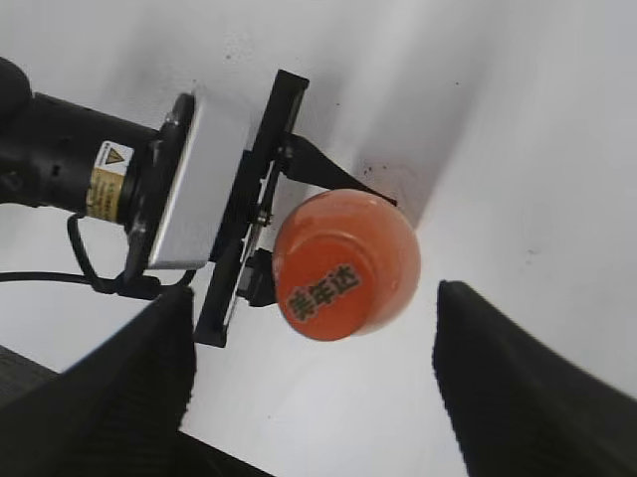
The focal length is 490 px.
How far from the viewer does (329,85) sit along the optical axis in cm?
38.1

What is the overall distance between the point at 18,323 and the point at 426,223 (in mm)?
356

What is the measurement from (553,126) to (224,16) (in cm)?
26.7

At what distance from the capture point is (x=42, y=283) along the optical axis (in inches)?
16.59

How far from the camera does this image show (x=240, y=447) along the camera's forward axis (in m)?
0.395

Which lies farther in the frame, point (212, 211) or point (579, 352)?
point (579, 352)

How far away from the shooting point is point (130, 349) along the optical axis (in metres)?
0.087

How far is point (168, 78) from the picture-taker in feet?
1.326

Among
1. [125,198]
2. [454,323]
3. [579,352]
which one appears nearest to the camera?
[454,323]

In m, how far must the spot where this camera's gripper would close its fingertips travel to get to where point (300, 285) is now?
0.021

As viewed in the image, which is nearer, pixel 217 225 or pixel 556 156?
pixel 217 225

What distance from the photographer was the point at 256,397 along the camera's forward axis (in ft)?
1.288

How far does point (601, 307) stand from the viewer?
0.350m

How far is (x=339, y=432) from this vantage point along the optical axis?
382 mm

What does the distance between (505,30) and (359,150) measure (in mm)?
136

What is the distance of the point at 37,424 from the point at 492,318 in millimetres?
80

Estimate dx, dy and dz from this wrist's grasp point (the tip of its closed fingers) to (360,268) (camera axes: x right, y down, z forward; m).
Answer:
(0.013, -0.012, 0.018)

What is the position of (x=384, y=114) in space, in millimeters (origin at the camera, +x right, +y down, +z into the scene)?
(49, -81, 374)

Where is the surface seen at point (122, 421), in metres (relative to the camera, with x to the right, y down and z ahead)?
(-0.032, 0.032, 0.079)

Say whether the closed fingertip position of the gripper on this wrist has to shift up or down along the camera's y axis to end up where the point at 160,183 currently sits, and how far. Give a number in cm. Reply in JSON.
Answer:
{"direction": "up", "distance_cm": 4.0}

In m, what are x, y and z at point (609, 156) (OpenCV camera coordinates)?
(0.204, -0.045, 0.348)

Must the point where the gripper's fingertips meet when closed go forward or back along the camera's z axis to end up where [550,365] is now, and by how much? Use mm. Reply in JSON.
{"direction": "back", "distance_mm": 38}

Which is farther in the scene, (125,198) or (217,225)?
(125,198)

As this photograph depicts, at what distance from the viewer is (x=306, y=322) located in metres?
0.140

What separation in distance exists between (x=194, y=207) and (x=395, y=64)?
24.0 centimetres

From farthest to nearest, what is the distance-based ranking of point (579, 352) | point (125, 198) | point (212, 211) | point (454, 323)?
1. point (579, 352)
2. point (125, 198)
3. point (212, 211)
4. point (454, 323)

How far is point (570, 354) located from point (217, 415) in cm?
27.4
